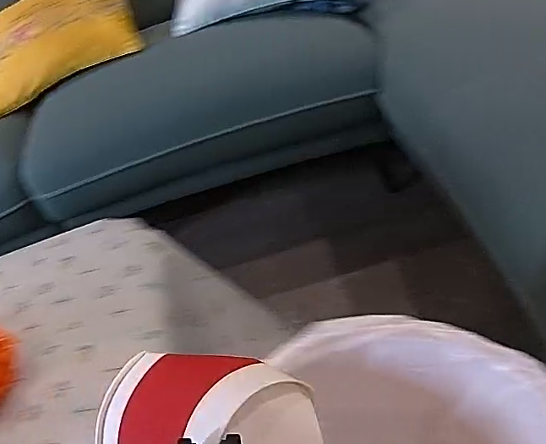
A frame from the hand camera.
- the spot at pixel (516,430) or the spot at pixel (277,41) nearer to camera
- The spot at pixel (516,430).
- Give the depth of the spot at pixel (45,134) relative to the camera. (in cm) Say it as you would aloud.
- Ninety-four centimetres.
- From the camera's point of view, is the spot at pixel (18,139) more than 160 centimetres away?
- No.
